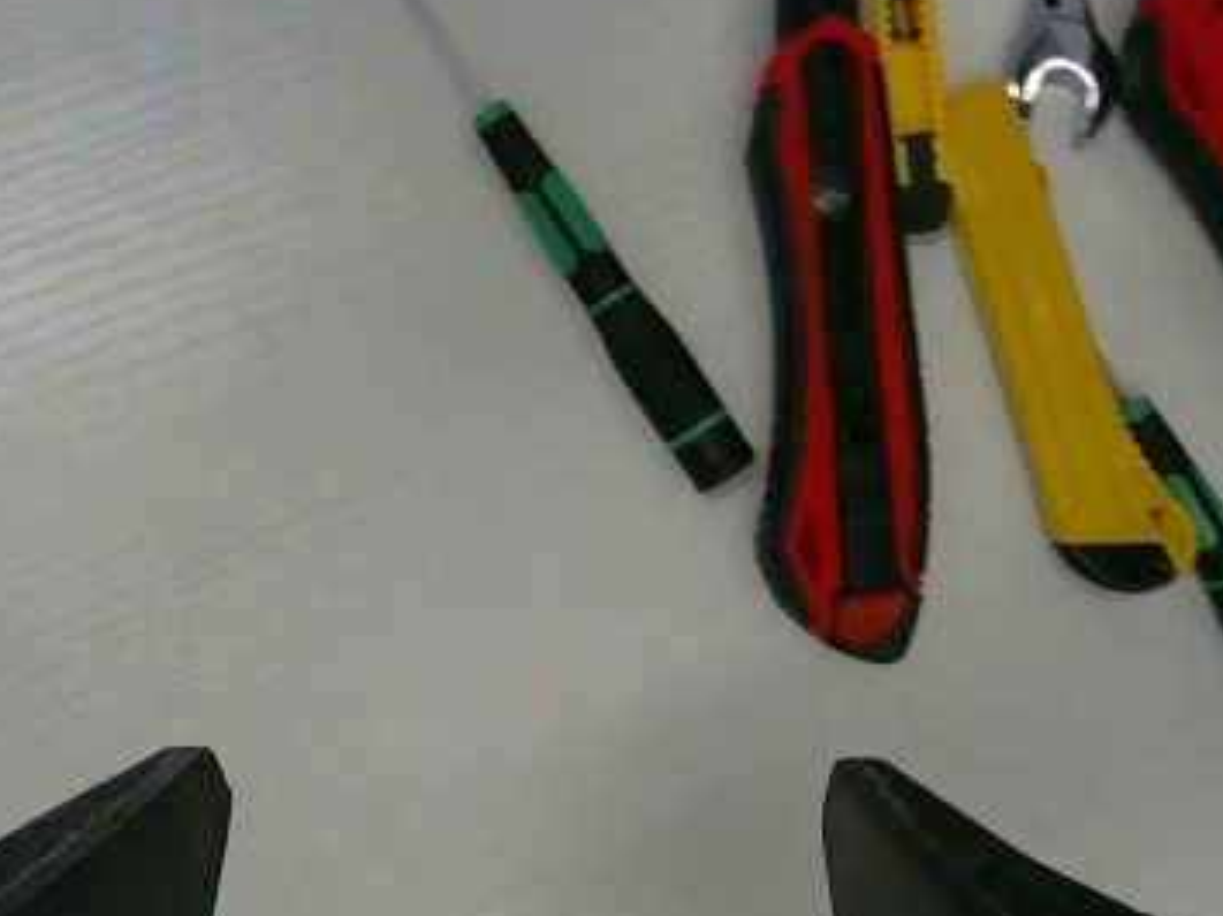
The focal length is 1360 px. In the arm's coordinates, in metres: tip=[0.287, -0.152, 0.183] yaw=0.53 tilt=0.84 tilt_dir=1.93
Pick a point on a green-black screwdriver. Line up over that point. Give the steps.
Green-black screwdriver: pixel (637, 333)
Where the gripper would land: (419, 663)
Gap right in the picture ≈ 0.047 m
Gap up in the picture ≈ 0.074 m
Picture right, in the arm's axes = (cos(yaw), sin(yaw)) = (cos(0.53), sin(0.53)) = (0.863, 0.506)
Picture up, in the arm's axes = (-sin(yaw), cos(yaw)) = (-0.506, 0.863)
Move = gap right * picture right + gap up * picture up = 0.047 * (0.863, 0.506) + 0.074 * (-0.506, 0.863) = (0.003, 0.088) m
New position = tip + move = (0.287, -0.152) + (0.003, 0.088) = (0.290, -0.064) m
Length of the move = sqrt(0.003^2 + 0.088^2) = 0.088 m
Lined up to begin with (within 0.02 m)? 0.088 >= 0.02, so no
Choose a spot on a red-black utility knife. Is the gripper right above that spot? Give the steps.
Red-black utility knife: pixel (1221, 88)
Where the gripper would land: (419, 663)
Gap right in the picture ≈ 0.181 m
Gap up in the picture ≈ 0.131 m
Picture right, in the arm's axes = (cos(yaw), sin(yaw)) = (cos(0.53), sin(0.53)) = (0.863, 0.506)
Picture up, in the arm's axes = (-sin(yaw), cos(yaw)) = (-0.506, 0.863)
Move = gap right * picture right + gap up * picture up = 0.181 * (0.863, 0.506) + 0.131 * (-0.506, 0.863) = (0.090, 0.205) m
New position = tip + move = (0.287, -0.152) + (0.090, 0.205) = (0.377, 0.053) m
Length of the move = sqrt(0.090^2 + 0.205^2) = 0.224 m
Lined up (within 0.02 m)? 0.224 >= 0.02, so no
